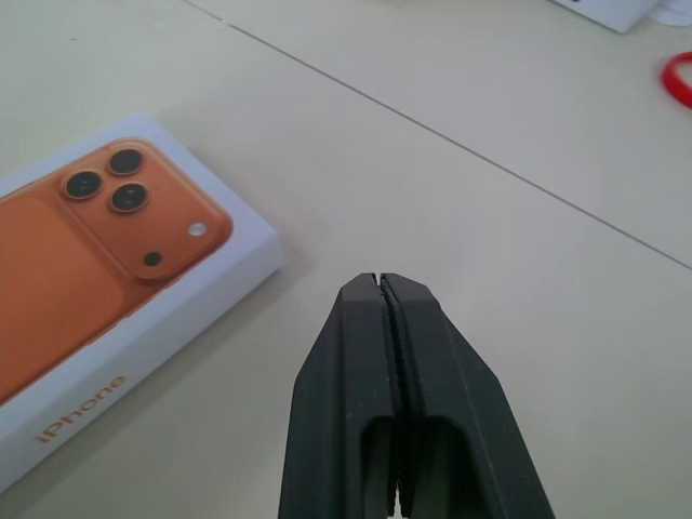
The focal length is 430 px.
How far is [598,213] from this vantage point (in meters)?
0.227

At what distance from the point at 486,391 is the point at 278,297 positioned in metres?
0.131

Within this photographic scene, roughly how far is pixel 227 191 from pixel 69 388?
0.302 feet

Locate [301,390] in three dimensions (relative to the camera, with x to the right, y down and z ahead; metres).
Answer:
(-0.006, 0.020, 0.065)

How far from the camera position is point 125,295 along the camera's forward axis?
0.494 ft

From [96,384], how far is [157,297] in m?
0.034

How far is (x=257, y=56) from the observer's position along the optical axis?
28.4 cm

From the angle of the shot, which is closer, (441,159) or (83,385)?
(83,385)

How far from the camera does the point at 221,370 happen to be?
166mm

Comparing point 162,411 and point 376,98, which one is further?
point 376,98

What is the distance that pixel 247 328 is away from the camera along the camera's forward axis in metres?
0.176

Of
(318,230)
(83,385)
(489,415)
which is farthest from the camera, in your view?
(318,230)

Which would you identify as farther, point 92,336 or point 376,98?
point 376,98

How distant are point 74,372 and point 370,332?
0.115m

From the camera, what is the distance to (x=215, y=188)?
0.180 m

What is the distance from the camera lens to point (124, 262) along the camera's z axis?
15.7cm

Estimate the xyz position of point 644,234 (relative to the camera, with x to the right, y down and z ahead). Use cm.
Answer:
(16.0, -1.3, 22.1)

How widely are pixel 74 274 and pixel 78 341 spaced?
1.06 inches

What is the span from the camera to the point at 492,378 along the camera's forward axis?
0.217 feet

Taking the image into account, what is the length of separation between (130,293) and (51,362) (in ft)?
0.104

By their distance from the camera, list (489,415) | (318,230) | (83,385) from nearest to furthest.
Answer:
1. (489,415)
2. (83,385)
3. (318,230)

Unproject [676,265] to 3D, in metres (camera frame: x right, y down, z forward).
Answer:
(0.168, 0.003, 0.211)

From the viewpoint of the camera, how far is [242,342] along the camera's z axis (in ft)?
0.566
